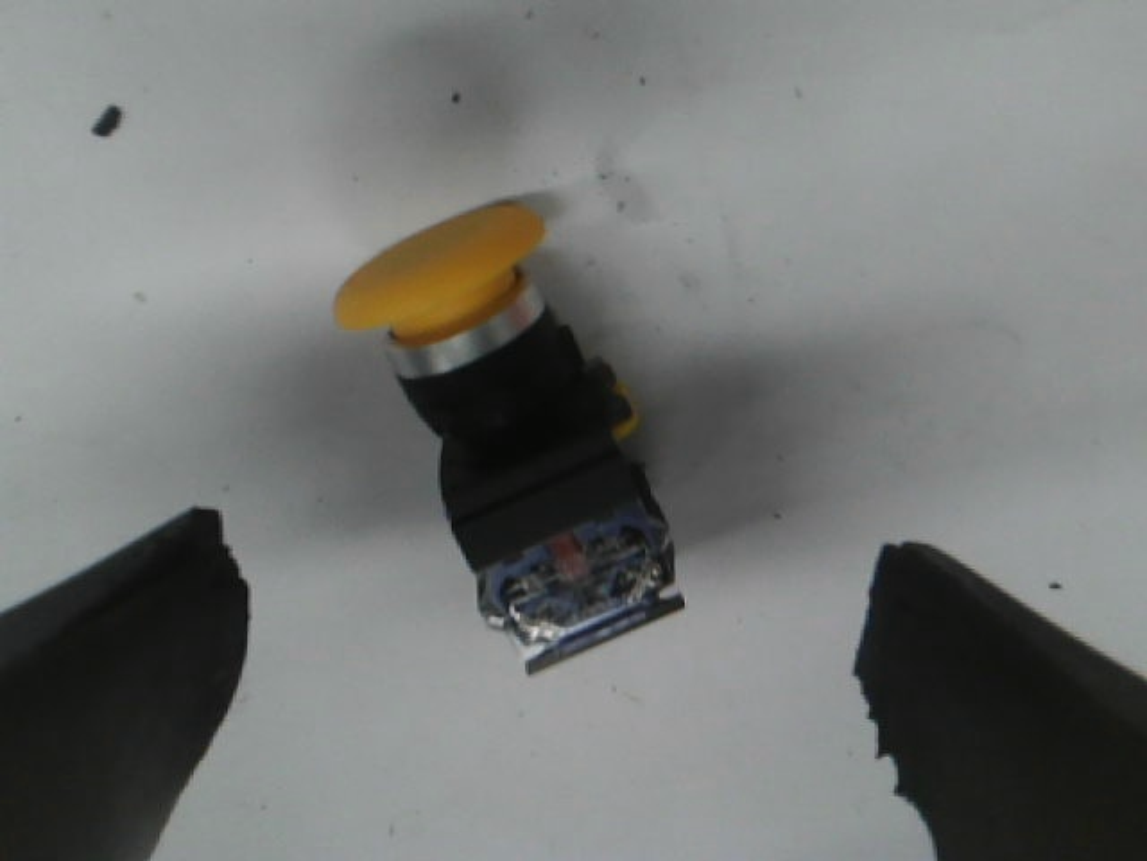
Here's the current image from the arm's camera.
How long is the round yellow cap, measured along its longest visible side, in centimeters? Roughly 3.5 centimeters.
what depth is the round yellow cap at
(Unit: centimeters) Roughly 13.5 centimeters.
